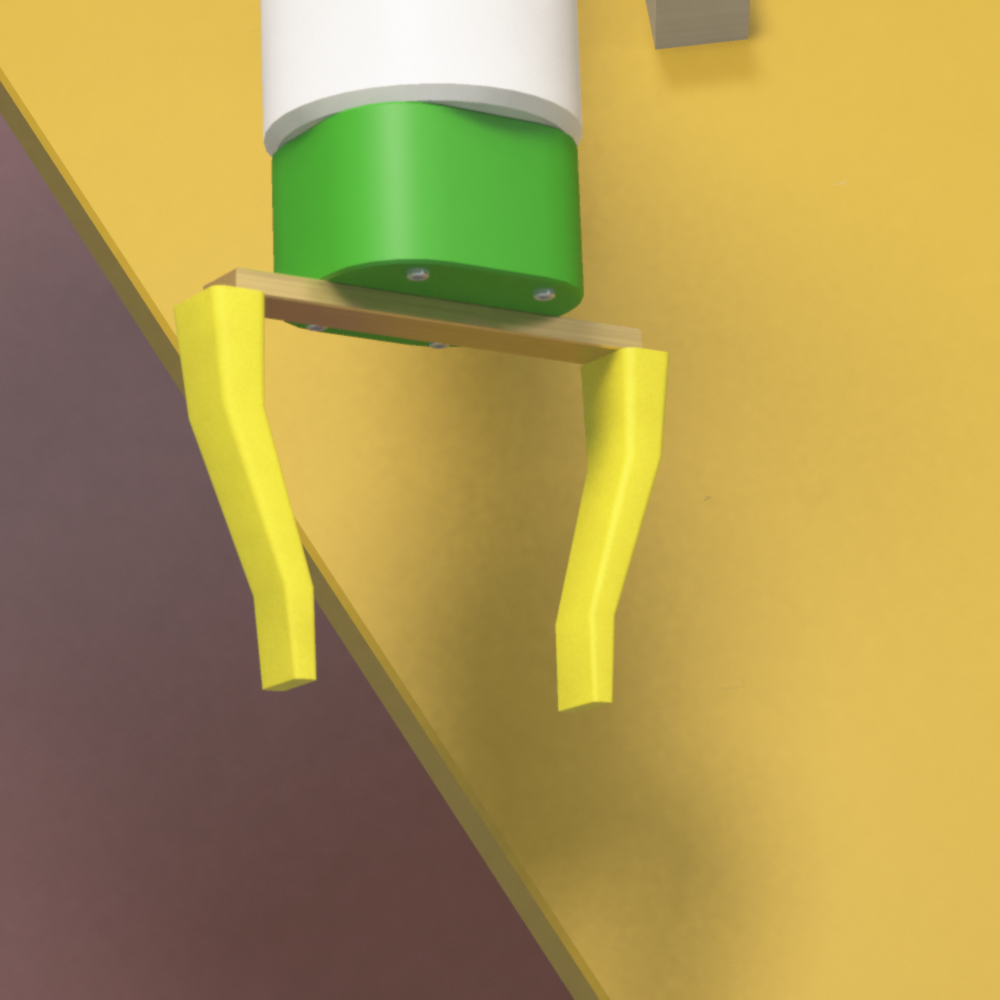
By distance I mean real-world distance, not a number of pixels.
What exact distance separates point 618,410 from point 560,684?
0.067m

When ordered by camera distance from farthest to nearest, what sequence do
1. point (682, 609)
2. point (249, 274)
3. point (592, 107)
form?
1. point (592, 107)
2. point (682, 609)
3. point (249, 274)

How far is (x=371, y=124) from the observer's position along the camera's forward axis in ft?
2.385

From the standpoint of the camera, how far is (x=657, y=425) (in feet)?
2.526

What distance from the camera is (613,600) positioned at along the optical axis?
754 millimetres

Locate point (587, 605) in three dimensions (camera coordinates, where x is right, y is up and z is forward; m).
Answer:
(0.020, -0.024, 0.753)

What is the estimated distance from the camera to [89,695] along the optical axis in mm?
1876

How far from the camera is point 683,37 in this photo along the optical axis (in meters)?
1.035

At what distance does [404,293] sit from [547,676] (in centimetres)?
20.0

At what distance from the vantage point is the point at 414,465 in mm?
953

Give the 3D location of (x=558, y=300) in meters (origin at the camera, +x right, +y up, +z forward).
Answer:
(0.014, 0.046, 0.751)

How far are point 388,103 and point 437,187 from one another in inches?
0.87

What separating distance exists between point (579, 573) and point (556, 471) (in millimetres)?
190

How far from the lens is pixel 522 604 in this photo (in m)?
0.926

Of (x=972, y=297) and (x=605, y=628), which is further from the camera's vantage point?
(x=972, y=297)

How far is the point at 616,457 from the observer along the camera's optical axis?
2.521ft

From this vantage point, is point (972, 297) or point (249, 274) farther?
point (972, 297)

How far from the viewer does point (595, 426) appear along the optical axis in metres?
0.777

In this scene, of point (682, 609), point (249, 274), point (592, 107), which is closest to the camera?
point (249, 274)

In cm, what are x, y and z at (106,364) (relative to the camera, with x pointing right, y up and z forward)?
(-24.3, 8.4, 200.6)

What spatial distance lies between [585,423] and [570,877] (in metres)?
0.155

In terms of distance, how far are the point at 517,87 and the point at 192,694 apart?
1.174 m

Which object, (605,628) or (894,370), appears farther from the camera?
(894,370)
